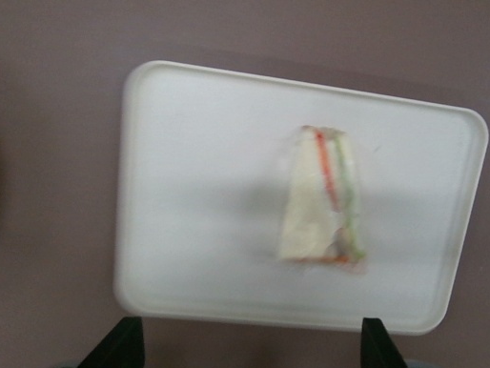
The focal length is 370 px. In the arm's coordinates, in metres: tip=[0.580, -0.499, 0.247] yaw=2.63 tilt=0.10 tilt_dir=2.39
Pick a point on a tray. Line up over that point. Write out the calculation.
Tray: at (194, 160)
Where the gripper would land: (249, 210)
Offset right in the picture ~ -0.055 m
Offset up in the picture ~ 0.054 m
Picture right, in the arm's axes = (cos(yaw), sin(yaw)) = (cos(2.63), sin(2.63)) = (-0.872, 0.490)
Picture up, in the arm's axes = (-sin(yaw), cos(yaw)) = (-0.490, -0.872)
Move = offset right * picture right + offset up * picture up = -0.055 * (-0.872, 0.490) + 0.054 * (-0.490, -0.872) = (0.022, -0.074) m
Target = tip + move = (0.580, -0.499) + (0.022, -0.074) = (0.602, -0.573) m
Distance to move = sqrt(0.022**2 + (-0.074)**2) = 0.077 m
Already lined up (within 0.02 m)? 0.077 >= 0.02, so no
